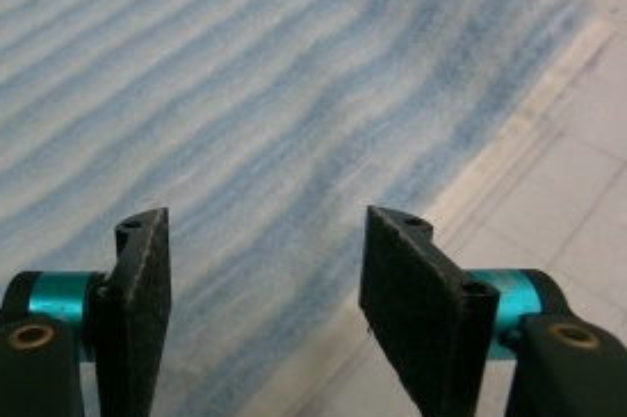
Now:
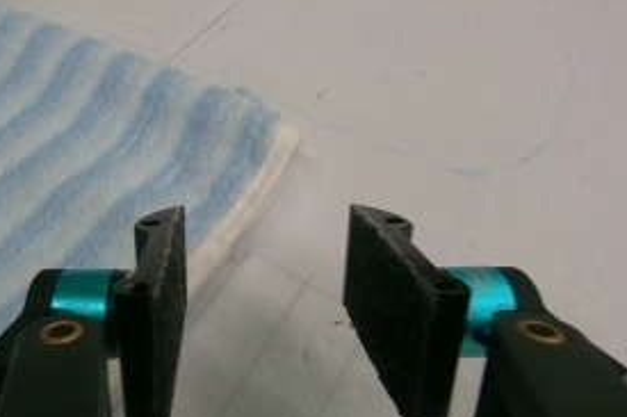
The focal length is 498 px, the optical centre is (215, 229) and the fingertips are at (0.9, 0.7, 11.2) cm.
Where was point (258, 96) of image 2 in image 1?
out of view
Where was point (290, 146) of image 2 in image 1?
[597, 42]
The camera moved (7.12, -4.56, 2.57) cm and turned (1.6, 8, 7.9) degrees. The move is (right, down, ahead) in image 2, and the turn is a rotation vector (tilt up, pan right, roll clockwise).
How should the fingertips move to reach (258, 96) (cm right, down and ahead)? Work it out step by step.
In image 1: out of view, so can't triangulate
Estimated depth ~ 18.1 cm
Right of the camera = (x - centre x) * depth / focal length = (258 - 215) * 18.1 / 498 = 1.6 cm
Down from the camera = (y - centre y) * depth / focal length = (96 - 229) * 18.1 / 498 = -4.8 cm
From the fingertips = (right, down, depth) - fingertips = (1.6, -4.8, 18.1) - (0.9, 0.7, 11.2) = (0.7, -5.5, 6.9) cm
Between the fingers? no
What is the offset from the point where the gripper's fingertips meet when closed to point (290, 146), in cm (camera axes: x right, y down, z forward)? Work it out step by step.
In image 1: (597, 42)
Lens distortion: small
Without the rotation = (597, 42) rotated by (-1.6, -8, -7.9) degrees = (469, 32)
Disparity in x = 469 - 290 = 179 px
Pixels from centre = 469 - 215 = 254 px
Depth = (focal length * move right - pixels from centre * move ahead) / disparity = (498 * 7.12 - 254 * 2.57) / 179 = (3545.76 - 652.78) / 179 = 2892.98 / 179 = 16.2 cm
Right of the camera = (x - centre x) * depth / focal length = (290 - 215) * 16.2 / 498 = 2.4 cm
Down from the camera = (y - centre y) * depth / focal length = (146 - 229) * 16.2 / 498 = -2.7 cm
From the fingertips = (right, down, depth) - fingertips = (2.4, -2.7, 16.2) - (0.9, 0.7, 11.2) = (1.5, -3.4, 5.0) cm
Between the fingers? no
